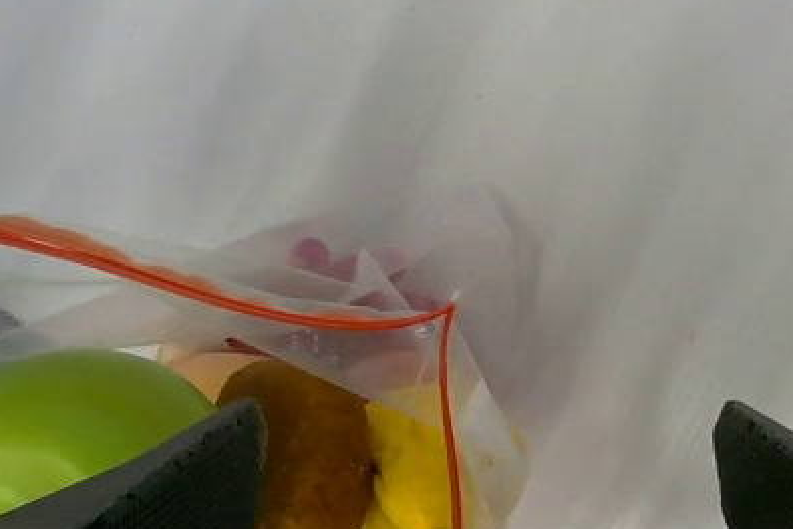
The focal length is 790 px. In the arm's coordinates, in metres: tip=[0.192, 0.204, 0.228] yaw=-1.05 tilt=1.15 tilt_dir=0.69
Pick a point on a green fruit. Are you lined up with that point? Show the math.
Green fruit: pixel (47, 421)
Going straight down, the gripper lands at: (663, 508)
Offset right in the picture ≈ -0.097 m
Offset up in the picture ≈ 0.010 m
Picture right, in the arm's axes = (cos(yaw), sin(yaw)) = (cos(-1.05), sin(-1.05)) = (0.498, -0.867)
Picture up, in the arm's axes = (-sin(yaw), cos(yaw)) = (0.867, 0.498)
Move = offset right * picture right + offset up * picture up = -0.097 * (0.498, -0.867) + 0.010 * (0.867, 0.498) = (-0.040, 0.089) m
New position = tip + move = (0.192, 0.204) + (-0.040, 0.089) = (0.152, 0.293) m
Length of the move = sqrt((-0.040)^2 + 0.089^2) = 0.098 m
Lined up (within 0.02 m)? 0.098 >= 0.02, so no
